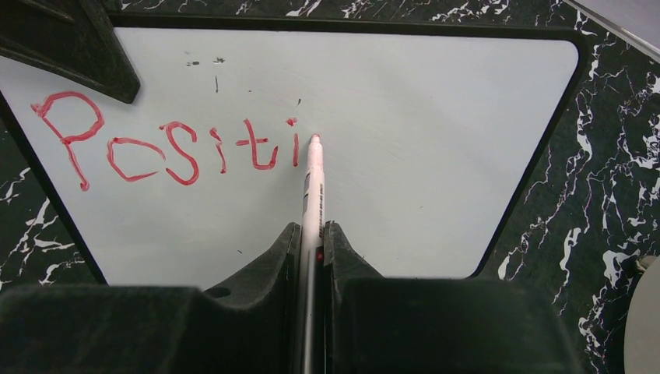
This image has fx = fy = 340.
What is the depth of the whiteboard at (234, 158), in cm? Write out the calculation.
Actual span ≈ 28.7 cm
Edges: (36, 154), (526, 166)
Span in pixels = √((526 − 36)² + (166 − 154)²) = 490 px
Depth = focal length × actual span ÷ span in pixels = 340 × 28.7 ÷ 490 = 19.9 cm
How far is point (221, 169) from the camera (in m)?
0.20
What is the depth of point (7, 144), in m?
0.30
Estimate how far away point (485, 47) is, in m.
0.17
